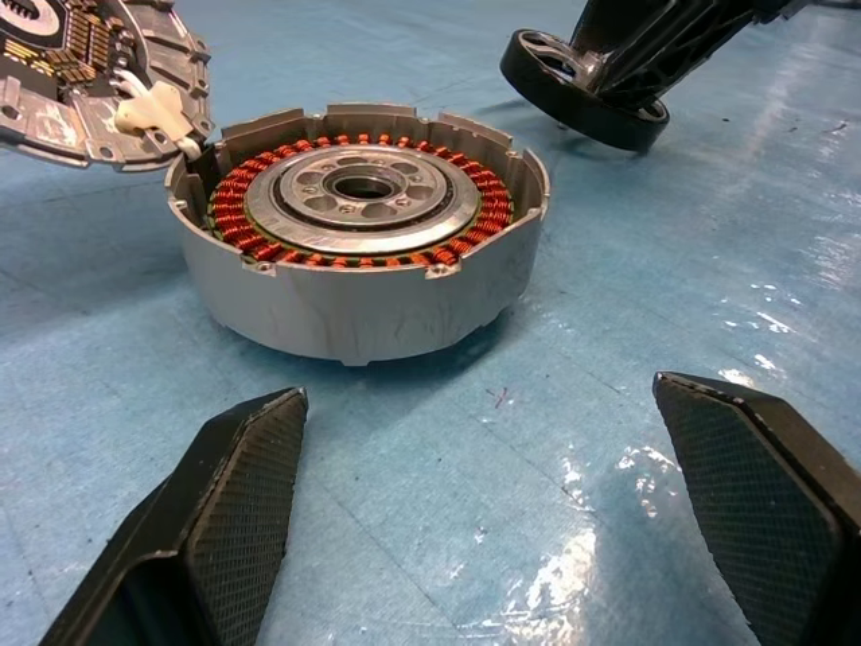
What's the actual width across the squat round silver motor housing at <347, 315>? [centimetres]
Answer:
8.3 centimetres.
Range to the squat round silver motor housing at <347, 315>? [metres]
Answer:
0.108 metres.
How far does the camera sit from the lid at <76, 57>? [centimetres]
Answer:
12.4 centimetres.
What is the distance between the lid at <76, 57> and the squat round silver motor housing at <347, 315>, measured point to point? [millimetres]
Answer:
93 millimetres.
